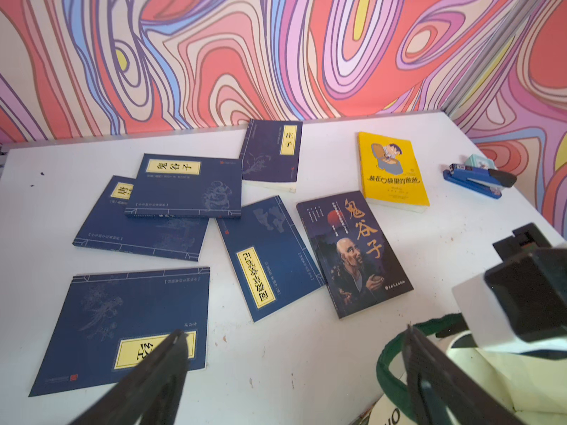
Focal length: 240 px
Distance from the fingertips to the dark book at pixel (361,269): 36.1 cm.
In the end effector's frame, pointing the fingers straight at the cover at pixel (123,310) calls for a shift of 23.6 cm to the left and 18.0 cm down.
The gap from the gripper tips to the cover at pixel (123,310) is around 34.3 cm.
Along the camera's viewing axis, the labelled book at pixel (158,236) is 39.0 cm out.
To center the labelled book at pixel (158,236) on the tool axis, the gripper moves 22.0 cm to the left and 12.6 cm down.
